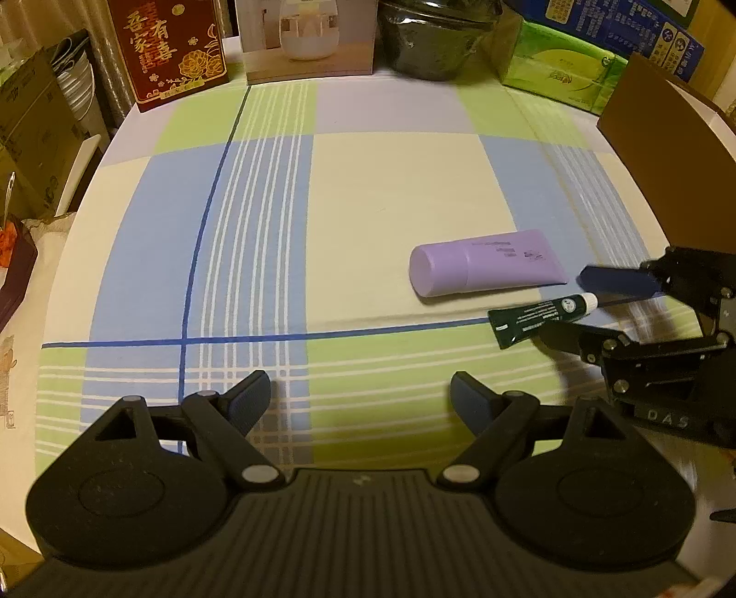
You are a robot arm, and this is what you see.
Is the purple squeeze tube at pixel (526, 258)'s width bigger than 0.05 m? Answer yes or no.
no

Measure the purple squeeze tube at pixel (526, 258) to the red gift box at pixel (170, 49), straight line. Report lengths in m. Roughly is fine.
0.36 m

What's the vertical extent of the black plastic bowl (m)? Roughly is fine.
0.08 m

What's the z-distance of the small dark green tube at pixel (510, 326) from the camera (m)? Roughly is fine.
0.19 m

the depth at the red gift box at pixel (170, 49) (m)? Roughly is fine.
0.23 m

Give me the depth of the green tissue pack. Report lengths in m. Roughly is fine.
0.28 m

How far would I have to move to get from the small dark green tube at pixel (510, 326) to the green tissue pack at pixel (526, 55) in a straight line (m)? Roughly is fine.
0.31 m

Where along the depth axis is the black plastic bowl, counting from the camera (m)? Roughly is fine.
0.27 m

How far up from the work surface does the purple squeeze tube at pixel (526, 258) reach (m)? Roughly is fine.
0.03 m

